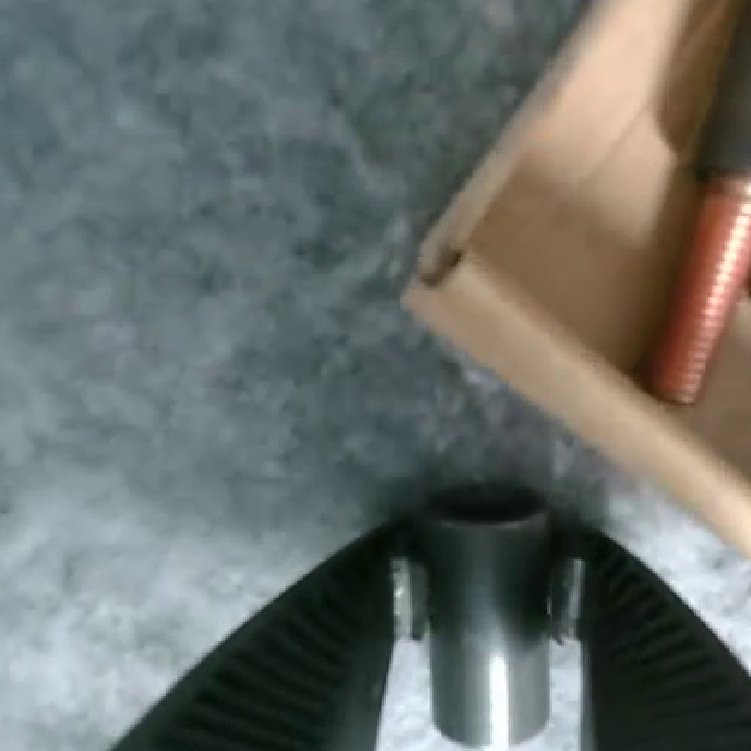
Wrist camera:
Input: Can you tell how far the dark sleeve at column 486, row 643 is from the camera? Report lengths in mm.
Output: 101 mm.
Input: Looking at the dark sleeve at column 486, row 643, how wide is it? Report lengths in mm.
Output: 16 mm.
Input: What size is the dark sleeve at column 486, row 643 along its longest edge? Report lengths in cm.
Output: 3.4 cm.
